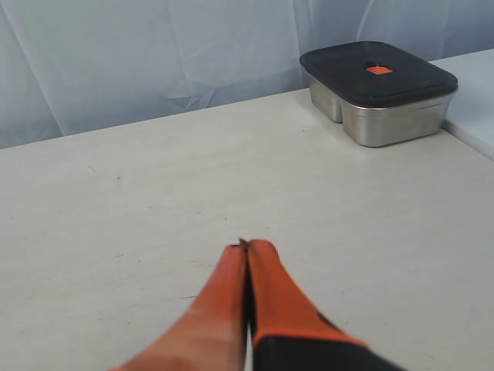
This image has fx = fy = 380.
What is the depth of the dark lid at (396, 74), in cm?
49.3
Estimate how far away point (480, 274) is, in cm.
31.6
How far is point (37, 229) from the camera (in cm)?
43.6
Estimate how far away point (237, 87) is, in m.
0.708
